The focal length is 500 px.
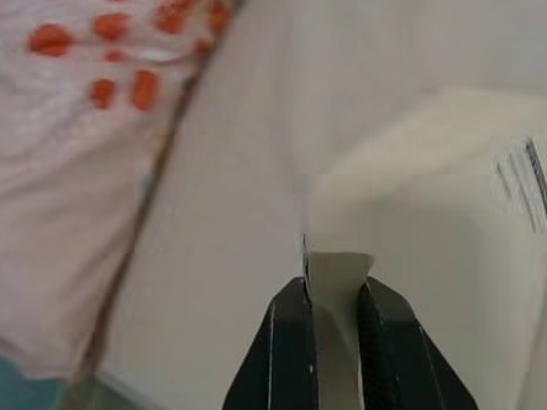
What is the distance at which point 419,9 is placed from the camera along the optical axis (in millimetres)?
394

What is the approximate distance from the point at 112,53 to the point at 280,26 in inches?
5.88

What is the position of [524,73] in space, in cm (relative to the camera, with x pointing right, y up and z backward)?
(17.0, 8.9, -33.5)

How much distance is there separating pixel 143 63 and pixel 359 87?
0.633 ft

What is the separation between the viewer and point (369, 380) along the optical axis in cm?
8.4

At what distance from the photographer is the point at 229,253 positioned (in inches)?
15.76

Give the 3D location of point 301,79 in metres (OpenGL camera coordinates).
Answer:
(0.024, 0.105, -0.423)

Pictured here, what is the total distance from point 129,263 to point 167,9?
0.728ft

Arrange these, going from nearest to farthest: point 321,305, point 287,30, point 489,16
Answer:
point 321,305, point 489,16, point 287,30

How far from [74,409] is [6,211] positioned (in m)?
0.769

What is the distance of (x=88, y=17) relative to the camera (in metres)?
0.434

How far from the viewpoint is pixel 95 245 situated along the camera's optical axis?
42.3cm

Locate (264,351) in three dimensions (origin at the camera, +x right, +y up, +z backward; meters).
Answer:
(-0.001, -0.024, -0.080)

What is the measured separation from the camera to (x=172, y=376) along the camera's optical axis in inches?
15.30

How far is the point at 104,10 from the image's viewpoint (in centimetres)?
43.3

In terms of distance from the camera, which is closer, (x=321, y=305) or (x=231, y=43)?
(x=321, y=305)

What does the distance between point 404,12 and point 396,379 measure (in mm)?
383

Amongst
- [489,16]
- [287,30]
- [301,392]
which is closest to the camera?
[301,392]

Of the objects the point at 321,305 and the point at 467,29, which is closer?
the point at 321,305

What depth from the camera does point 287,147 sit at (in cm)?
40.5

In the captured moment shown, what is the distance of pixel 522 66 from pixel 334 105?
0.448ft

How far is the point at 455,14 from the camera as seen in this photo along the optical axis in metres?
0.377

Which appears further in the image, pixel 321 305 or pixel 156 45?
pixel 156 45
